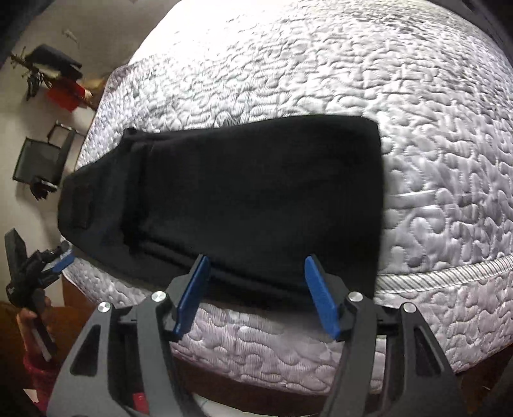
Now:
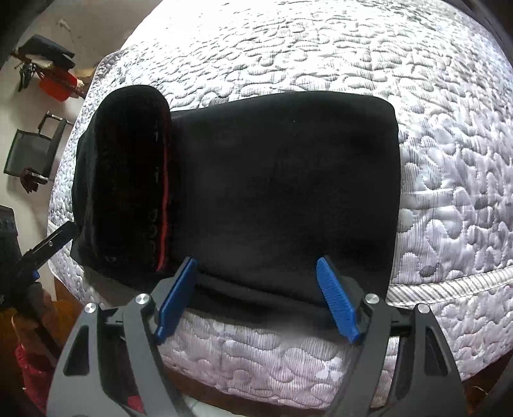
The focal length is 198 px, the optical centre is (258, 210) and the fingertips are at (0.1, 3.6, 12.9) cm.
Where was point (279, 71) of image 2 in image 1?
[283, 93]
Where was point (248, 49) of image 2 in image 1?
[256, 71]
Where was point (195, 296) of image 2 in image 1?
[211, 289]
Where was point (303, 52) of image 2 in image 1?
[304, 74]
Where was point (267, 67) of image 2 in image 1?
[273, 89]
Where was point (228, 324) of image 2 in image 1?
[242, 313]
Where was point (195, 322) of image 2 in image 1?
[213, 312]
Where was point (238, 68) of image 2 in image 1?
[248, 89]
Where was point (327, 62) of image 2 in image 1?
[325, 83]
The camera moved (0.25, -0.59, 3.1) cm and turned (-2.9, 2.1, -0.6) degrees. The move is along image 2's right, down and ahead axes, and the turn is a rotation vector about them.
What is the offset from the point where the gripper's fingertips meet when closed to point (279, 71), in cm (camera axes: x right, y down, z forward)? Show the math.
Same point in image 1: (283, 93)
Lens distortion: too large to triangulate
Depth ≈ 16.1 cm
Right of the camera ≈ 2.2 cm
Down from the camera ≈ -14.0 cm
Offset = (right, down, depth) − fingertips = (2.2, -14.0, 16.1) − (0.1, 3.6, 12.9) = (2.1, -17.6, 3.2) cm
Between the fingers? no
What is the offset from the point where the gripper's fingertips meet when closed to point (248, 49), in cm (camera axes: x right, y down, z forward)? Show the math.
Same point in image 1: (256, 71)
Lens distortion: too large to triangulate
Depth ≈ 17.9 cm
Right of the camera ≈ -1.1 cm
Down from the camera ≈ -19.5 cm
Offset = (right, down, depth) − fingertips = (-1.1, -19.5, 17.9) − (0.1, 3.6, 12.9) = (-1.2, -23.1, 5.0) cm
Between the fingers? no
